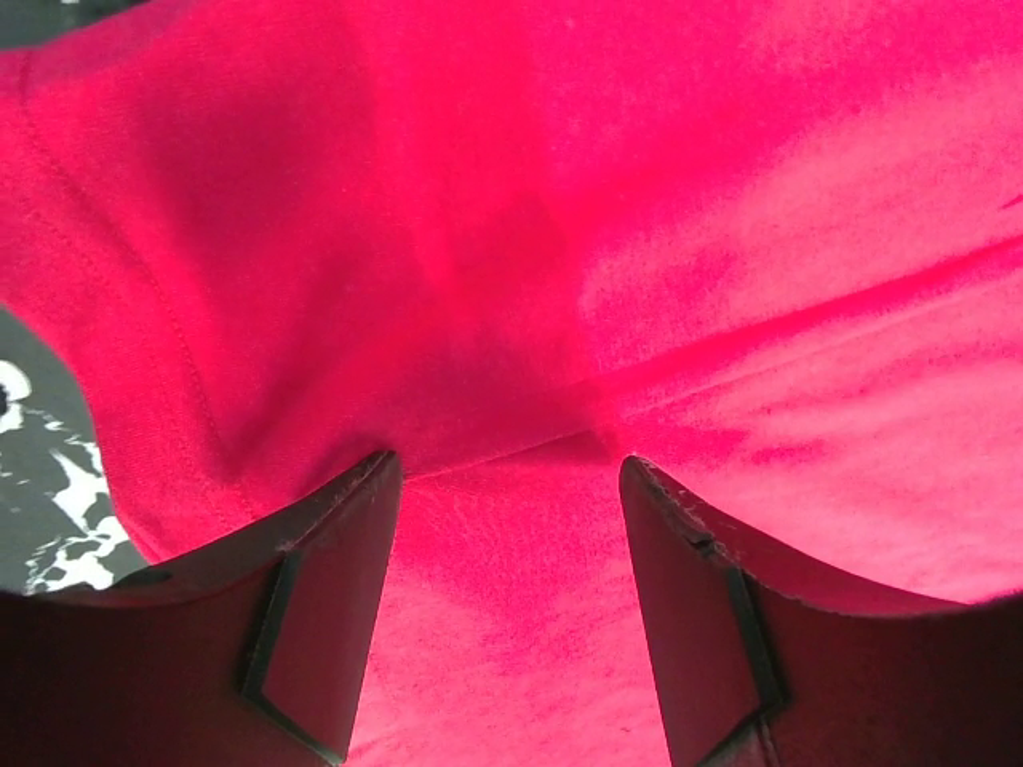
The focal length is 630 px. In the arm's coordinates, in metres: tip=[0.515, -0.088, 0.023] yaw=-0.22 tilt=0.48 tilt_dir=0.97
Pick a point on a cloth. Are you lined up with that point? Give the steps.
Cloth: pixel (517, 243)
Spot straight below the gripper: (502, 461)
Error right in the picture ≈ 0.003 m
Error up in the picture ≈ 0.053 m
Picture right, in the arm's axes = (cos(yaw), sin(yaw)) = (cos(-0.22), sin(-0.22)) = (0.976, -0.218)
Picture up, in the arm's axes = (-sin(yaw), cos(yaw)) = (0.218, 0.976)
Move = error right × picture right + error up × picture up = 0.003 × (0.976, -0.218) + 0.053 × (0.218, 0.976) = (0.014, 0.051) m
Target = tip + move = (0.515, -0.088) + (0.014, 0.051) = (0.529, -0.037) m
Length of the move = √(0.014² + 0.051²) = 0.053 m
Lined up (within 0.02 m)? 0.053 ≥ 0.02, so no
